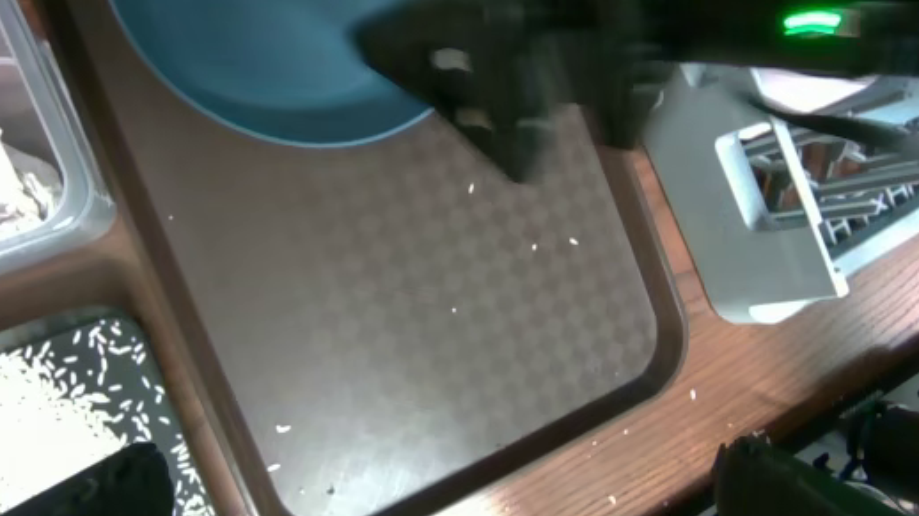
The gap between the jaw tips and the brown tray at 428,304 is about 0.262 m.
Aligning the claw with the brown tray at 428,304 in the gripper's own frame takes 0.006 m left and 0.105 m down.
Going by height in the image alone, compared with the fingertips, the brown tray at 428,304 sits higher.
